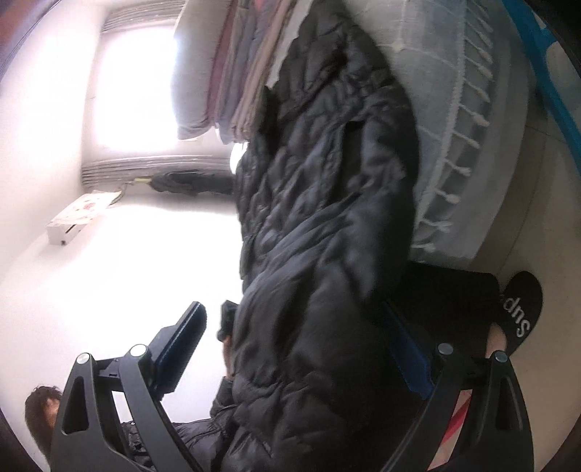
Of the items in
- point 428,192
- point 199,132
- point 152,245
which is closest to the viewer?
point 428,192

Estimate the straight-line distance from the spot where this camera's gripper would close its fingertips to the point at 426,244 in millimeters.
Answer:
158

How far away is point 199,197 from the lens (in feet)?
8.404

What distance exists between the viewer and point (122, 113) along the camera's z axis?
173.8cm

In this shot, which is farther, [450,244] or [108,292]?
[108,292]

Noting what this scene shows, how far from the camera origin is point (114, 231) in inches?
61.13

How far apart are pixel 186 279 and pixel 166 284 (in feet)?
0.514

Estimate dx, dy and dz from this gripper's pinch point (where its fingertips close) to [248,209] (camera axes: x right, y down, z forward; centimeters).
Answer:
(-11.1, -12.1, 43.5)

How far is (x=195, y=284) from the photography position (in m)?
1.386

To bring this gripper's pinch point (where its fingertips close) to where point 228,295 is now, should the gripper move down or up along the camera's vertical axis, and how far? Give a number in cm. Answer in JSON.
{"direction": "down", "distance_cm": 31.5}

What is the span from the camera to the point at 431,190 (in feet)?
0.545

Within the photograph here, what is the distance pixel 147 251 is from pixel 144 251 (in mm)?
29

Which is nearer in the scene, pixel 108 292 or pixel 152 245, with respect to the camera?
pixel 108 292

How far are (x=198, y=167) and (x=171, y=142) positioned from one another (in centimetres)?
46.9

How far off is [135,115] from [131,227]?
139.6 cm

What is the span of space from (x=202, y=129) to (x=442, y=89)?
3.296 feet

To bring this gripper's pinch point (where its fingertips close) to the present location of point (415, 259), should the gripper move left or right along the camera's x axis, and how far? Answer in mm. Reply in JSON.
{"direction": "right", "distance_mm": 130}

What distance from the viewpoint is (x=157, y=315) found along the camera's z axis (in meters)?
1.059

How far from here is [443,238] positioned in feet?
0.655

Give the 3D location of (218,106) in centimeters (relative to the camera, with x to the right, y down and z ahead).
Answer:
(-32.2, -60.1, 81.9)

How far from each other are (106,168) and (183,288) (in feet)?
7.008

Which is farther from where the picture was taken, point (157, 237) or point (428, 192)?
point (157, 237)

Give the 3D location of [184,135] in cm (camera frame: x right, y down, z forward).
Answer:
(-49.2, -49.3, 85.9)

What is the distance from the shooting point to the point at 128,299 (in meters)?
1.059

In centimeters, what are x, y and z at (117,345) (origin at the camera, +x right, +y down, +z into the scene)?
(-87.2, 52.2, 77.7)

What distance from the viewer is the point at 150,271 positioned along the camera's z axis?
52.58 inches

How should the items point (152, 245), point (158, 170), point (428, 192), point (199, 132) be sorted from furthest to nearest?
1. point (158, 170)
2. point (152, 245)
3. point (199, 132)
4. point (428, 192)
